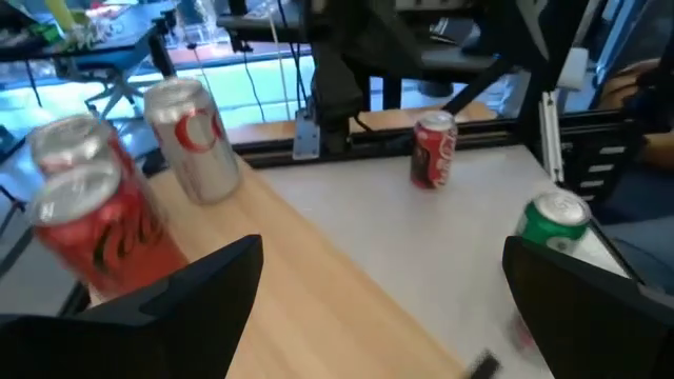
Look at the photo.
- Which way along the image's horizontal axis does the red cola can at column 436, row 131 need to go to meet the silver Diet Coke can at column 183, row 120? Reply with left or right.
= left
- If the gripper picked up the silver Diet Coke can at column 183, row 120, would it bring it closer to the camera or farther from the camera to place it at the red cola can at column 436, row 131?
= farther
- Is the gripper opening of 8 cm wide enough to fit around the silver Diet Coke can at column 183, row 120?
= Yes
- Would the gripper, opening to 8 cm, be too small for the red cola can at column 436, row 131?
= No
